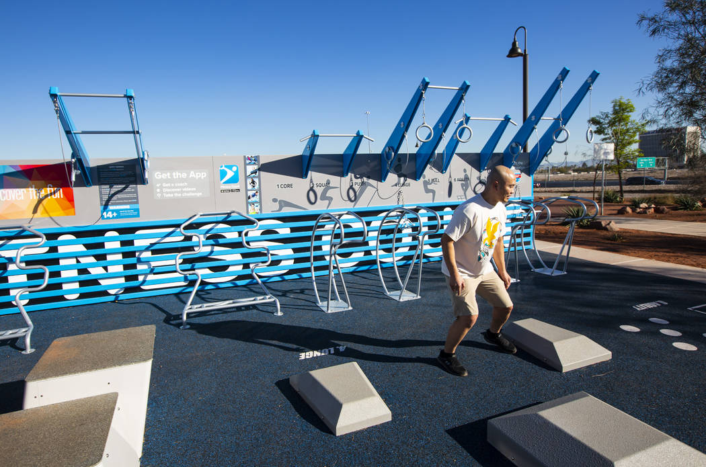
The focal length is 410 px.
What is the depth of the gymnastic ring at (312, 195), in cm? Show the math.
Edges: (310, 184), (316, 202)
Actual span ≈ 32.9 cm
Apparent span = √((316 - 310)² + (202 - 184)²) = 19 px
Depth = focal length × actual span / apparent span = 410 × 32.9 / 19 = 709.9 cm
